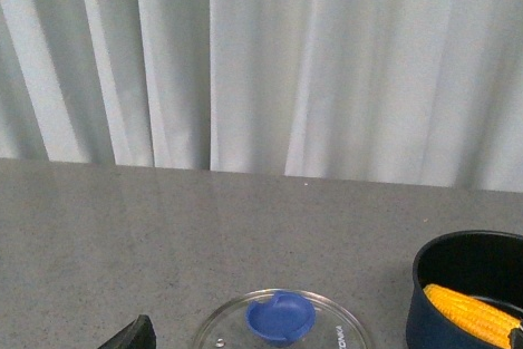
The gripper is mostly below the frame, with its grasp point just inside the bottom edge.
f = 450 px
Q: Measure the sideways offset of the corn from the jaws.
A: My estimate is 150 mm to the right.
Q: Would the gripper still be short of the corn after advancing 90 mm in the direction it points? Answer yes or no.
A: yes
